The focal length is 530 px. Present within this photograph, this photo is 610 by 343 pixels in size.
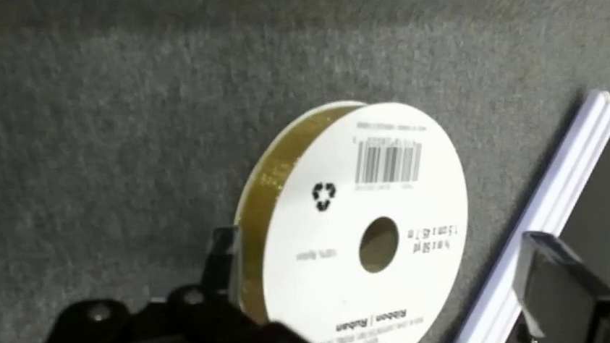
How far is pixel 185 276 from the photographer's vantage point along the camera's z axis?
165 mm

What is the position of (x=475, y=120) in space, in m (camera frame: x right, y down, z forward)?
(0.080, -0.024, 0.255)

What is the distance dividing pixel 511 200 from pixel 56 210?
229 millimetres

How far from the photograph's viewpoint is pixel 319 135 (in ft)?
0.55

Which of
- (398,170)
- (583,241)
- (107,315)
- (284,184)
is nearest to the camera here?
(107,315)

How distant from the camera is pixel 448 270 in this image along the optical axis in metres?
0.22

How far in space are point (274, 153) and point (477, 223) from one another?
139 mm

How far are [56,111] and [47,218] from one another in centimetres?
2.8

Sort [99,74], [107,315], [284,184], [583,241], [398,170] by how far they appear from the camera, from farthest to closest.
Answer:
1. [583,241]
2. [398,170]
3. [284,184]
4. [99,74]
5. [107,315]

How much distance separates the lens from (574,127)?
0.31 meters

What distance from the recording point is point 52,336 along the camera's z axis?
97 mm

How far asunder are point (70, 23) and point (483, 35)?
182 mm

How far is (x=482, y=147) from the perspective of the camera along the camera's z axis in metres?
0.26

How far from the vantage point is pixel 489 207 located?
0.27 m

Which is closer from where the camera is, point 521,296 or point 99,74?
point 99,74

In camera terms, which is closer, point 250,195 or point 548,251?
point 548,251

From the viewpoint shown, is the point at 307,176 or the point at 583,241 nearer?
the point at 307,176

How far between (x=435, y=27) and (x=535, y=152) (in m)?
0.11

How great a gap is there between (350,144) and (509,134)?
135mm

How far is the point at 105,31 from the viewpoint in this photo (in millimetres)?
140

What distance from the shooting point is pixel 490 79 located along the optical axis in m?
0.26

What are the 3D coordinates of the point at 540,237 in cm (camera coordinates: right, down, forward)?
(6.7, 1.9, 15.5)

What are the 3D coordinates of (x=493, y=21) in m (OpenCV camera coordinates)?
(0.086, -0.069, 0.251)
